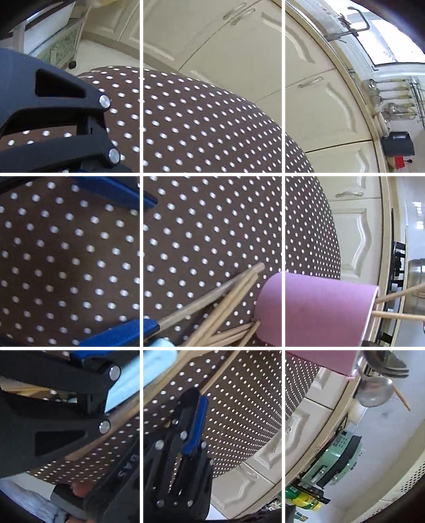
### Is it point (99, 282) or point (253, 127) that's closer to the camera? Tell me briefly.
Point (99, 282) is in front.

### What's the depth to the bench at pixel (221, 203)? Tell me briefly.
Around 6.7 in.

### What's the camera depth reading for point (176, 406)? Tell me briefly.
6.2 in, roughly.

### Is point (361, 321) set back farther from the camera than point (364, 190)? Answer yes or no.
no

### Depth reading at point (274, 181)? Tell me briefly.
8.3 in from the camera.

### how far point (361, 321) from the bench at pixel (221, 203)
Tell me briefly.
Straight line: 6.0 in.

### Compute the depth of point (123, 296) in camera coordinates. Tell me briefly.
5.1 in.

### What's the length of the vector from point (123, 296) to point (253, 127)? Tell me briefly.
Estimated: 8.5 in.

